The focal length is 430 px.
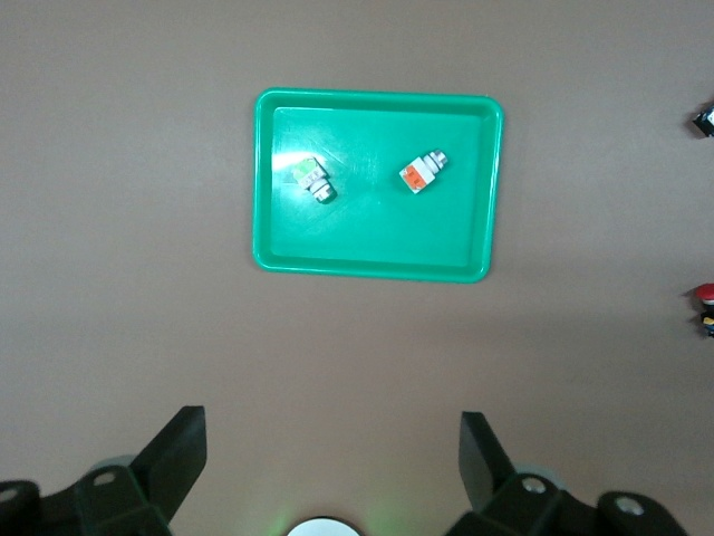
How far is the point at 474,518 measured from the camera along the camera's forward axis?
8.7 cm

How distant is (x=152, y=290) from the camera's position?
660 mm

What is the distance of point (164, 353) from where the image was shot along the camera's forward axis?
0.68 metres

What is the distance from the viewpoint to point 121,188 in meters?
0.64

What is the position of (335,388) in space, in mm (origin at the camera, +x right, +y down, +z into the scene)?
(-39, 179, 671)

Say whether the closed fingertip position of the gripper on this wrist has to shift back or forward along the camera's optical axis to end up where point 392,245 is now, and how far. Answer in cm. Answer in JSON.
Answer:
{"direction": "forward", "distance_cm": 46.8}

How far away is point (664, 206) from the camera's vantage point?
60.7 cm

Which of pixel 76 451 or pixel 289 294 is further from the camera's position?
pixel 76 451

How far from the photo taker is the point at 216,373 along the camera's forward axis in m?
0.68

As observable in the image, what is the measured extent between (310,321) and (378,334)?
0.10 m

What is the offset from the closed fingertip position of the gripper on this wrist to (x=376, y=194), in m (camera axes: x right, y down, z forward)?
(0.033, -0.174, 0.458)

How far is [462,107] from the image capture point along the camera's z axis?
585 millimetres

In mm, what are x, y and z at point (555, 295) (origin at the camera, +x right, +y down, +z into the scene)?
(286, 33, 633)

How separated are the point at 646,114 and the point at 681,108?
46 millimetres

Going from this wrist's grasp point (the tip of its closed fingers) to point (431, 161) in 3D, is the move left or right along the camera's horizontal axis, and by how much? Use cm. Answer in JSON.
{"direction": "right", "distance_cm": 10.6}

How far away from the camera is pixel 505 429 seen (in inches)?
26.34

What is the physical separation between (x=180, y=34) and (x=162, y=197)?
9.00 inches

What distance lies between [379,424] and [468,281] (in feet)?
0.87

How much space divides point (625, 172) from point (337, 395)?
0.53 m

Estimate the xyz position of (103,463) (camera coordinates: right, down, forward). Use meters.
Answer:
(-0.422, 0.313, 0.702)

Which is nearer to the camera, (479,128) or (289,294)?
(479,128)

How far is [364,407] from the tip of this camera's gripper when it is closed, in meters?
0.53

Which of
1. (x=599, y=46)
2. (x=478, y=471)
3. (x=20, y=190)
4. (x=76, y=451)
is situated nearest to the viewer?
(x=478, y=471)

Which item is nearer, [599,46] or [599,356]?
[599,46]

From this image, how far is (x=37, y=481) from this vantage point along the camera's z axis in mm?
721

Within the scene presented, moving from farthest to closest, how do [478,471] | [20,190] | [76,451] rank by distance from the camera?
[76,451], [20,190], [478,471]

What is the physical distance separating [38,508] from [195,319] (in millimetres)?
594
